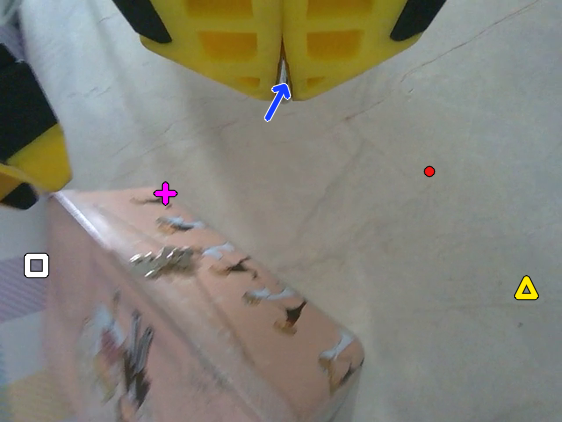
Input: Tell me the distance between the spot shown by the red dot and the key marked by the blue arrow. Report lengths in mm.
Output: approximately 116 mm
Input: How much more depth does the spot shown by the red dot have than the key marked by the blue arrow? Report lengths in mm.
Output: approximately 90 mm
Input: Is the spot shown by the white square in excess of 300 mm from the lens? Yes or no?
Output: yes
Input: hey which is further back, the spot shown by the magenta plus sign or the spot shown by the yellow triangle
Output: the spot shown by the magenta plus sign
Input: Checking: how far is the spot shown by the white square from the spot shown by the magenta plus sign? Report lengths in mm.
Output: approximately 358 mm
